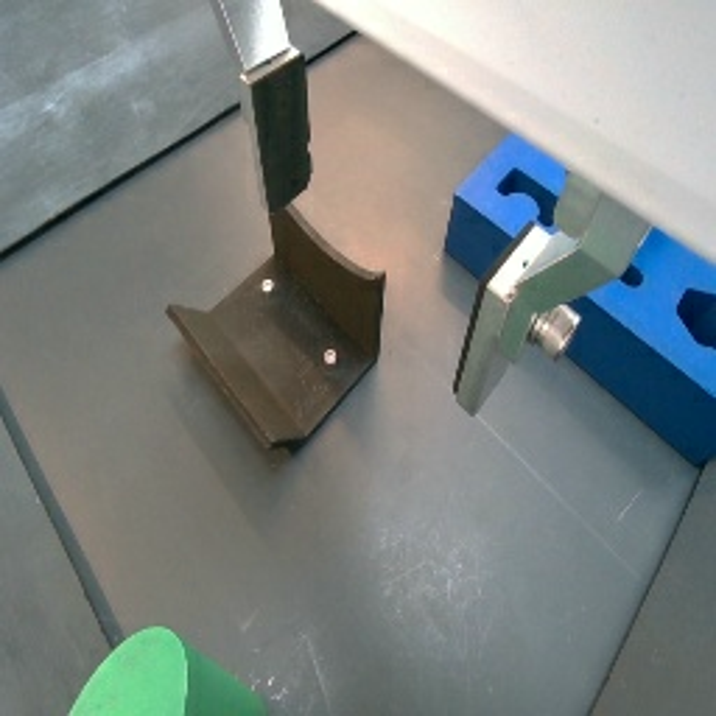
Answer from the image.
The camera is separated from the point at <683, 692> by 22.1 cm.
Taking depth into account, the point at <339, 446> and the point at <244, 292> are 13.0 cm apart.
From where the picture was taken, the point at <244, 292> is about 36.4 cm away.
